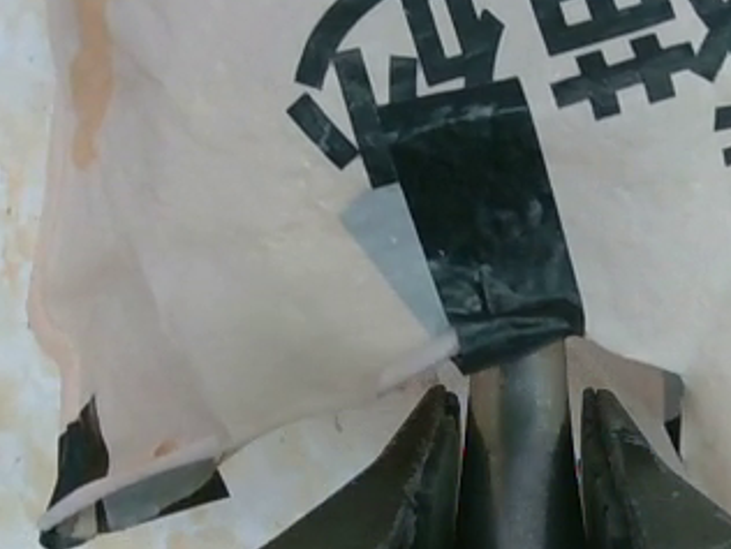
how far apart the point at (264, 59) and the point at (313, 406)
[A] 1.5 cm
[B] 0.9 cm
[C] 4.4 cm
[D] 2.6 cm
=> [C] 4.4 cm
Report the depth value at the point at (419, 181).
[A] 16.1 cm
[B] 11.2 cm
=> [B] 11.2 cm
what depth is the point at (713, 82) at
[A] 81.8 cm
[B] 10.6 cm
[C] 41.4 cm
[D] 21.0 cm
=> [B] 10.6 cm
